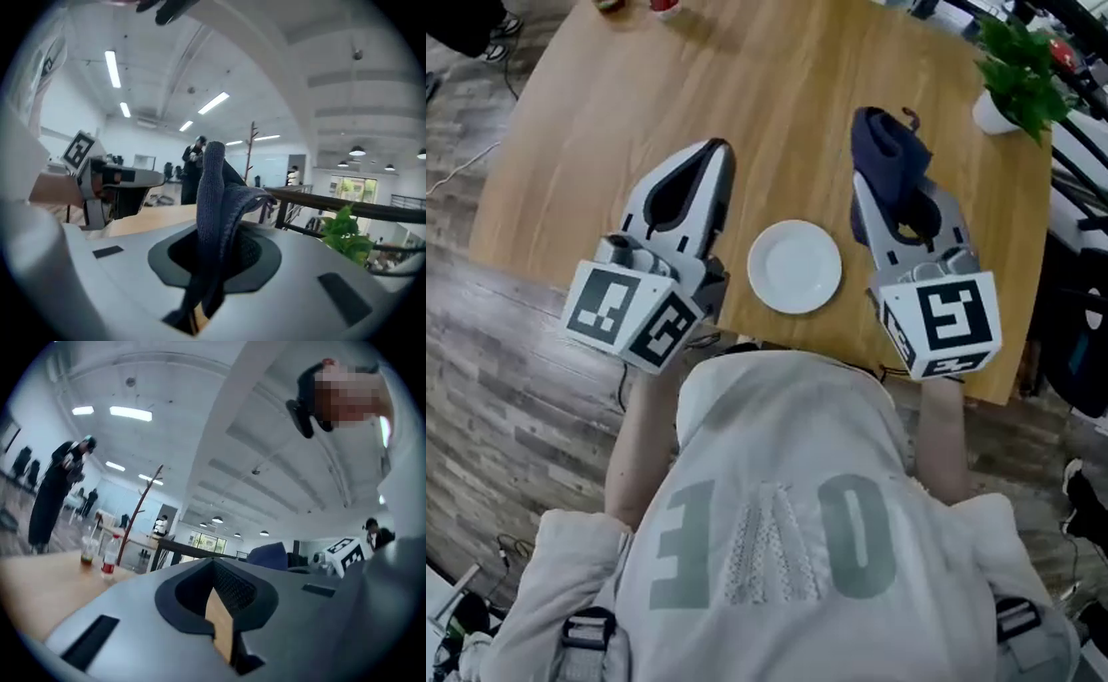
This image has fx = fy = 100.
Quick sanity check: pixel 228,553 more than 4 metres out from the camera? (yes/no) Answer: yes
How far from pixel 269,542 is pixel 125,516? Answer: 8.72 metres
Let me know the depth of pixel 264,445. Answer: 2.20 metres
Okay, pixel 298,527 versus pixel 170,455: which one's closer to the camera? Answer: pixel 170,455
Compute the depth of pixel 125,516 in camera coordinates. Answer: 4.12 metres
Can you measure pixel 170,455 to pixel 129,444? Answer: 2.01 metres
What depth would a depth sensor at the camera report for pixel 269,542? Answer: 6.27 metres
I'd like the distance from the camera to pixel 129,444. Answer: 3.13 metres
